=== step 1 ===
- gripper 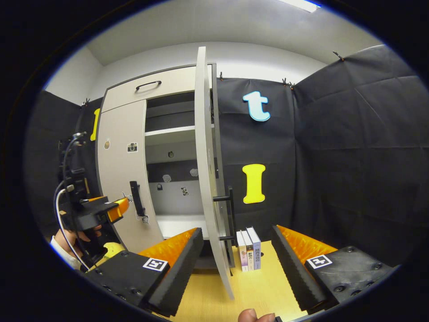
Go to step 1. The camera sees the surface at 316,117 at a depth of 66.5 centimeters.
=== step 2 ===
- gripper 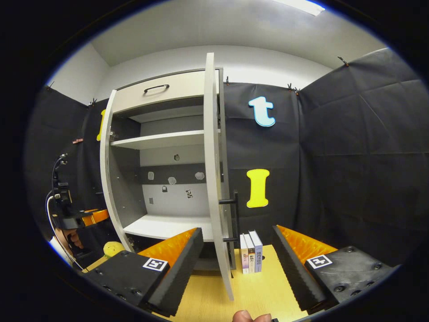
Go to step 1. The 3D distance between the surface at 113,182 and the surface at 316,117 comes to 106.3 centimeters.
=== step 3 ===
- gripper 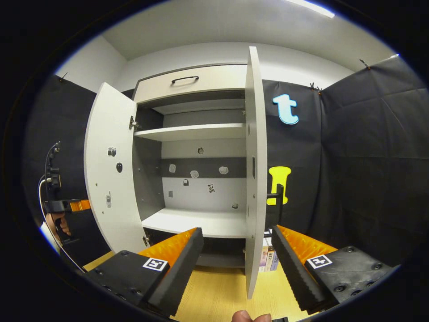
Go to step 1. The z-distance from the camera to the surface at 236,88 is 88.9 centimeters.
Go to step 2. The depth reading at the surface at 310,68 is 98.6 centimeters.
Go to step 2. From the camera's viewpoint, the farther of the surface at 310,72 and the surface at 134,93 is the surface at 310,72.
